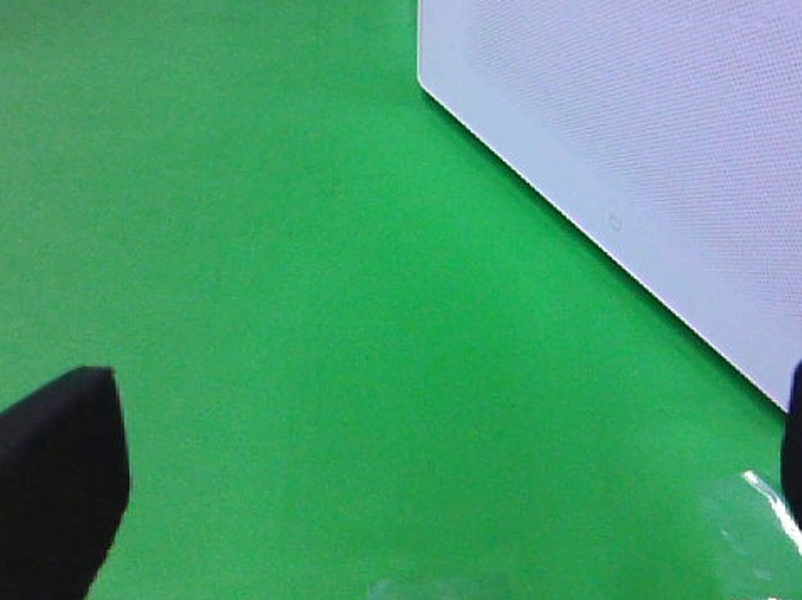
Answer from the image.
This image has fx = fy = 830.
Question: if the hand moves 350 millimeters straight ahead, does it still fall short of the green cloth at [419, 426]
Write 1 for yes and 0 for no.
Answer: 0

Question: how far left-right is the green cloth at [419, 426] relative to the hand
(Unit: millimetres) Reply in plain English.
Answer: Something like 15 millimeters to the left.

